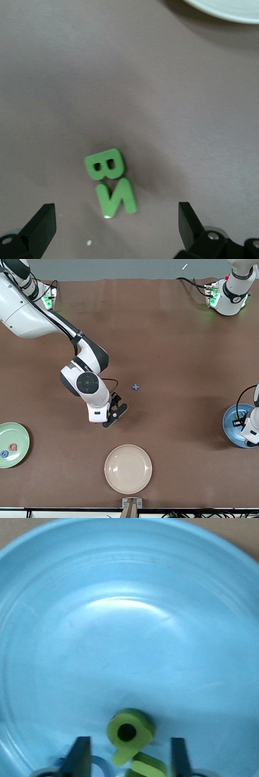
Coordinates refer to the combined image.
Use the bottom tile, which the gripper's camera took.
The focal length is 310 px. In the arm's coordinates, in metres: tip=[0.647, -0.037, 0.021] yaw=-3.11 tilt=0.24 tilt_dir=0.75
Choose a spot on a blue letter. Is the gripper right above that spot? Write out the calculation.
Blue letter: pixel (100, 774)
Where the gripper would land: (134, 752)
Gap right in the picture ≈ -0.023 m
Gap up in the picture ≈ -0.020 m
Picture right, in the arm's axes = (cos(yaw), sin(yaw)) = (cos(-3.11), sin(-3.11)) = (-1.000, -0.032)
Picture up, in the arm's axes = (-sin(yaw), cos(yaw)) = (0.032, -1.000)
Move = gap right × picture right + gap up × picture up = -0.023 × (-1.000, -0.032) + (-0.020) × (0.032, -1.000) = (0.022, 0.021) m
Goal = tip + move = (0.647, -0.037) + (0.022, 0.021) = (0.669, -0.016) m
Length of the move = √(0.022² + 0.021²) = 0.030 m
Lined up (within 0.02 m)? 0.030 ≥ 0.02, so no
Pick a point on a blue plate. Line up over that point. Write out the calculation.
Blue plate: pixel (130, 613)
Where the gripper would land: (134, 752)
Gap right in the picture ≈ -0.001 m
Gap up in the picture ≈ 0.078 m
Picture right, in the arm's axes = (cos(yaw), sin(yaw)) = (cos(-3.11), sin(-3.11)) = (-1.000, -0.032)
Picture up, in the arm's axes = (-sin(yaw), cos(yaw)) = (0.032, -1.000)
Move = gap right × picture right + gap up × picture up = -0.001 × (-1.000, -0.032) + 0.078 × (0.032, -1.000) = (0.003, -0.078) m
Goal = tip + move = (0.647, -0.037) + (0.003, -0.078) = (0.650, -0.115) m
Length of the move = √(0.003² + (-0.078)²) = 0.078 m
Already lined up (within 0.02 m)? 0.078 ≥ 0.02, so no
